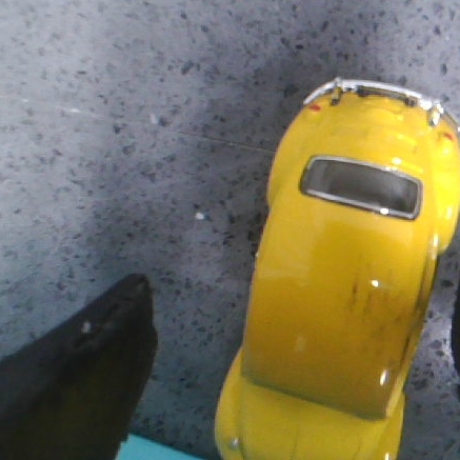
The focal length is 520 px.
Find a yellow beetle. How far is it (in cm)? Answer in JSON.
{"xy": [344, 282], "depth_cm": 10.4}
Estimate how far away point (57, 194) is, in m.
0.16
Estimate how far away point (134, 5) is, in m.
0.14
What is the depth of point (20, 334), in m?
0.16
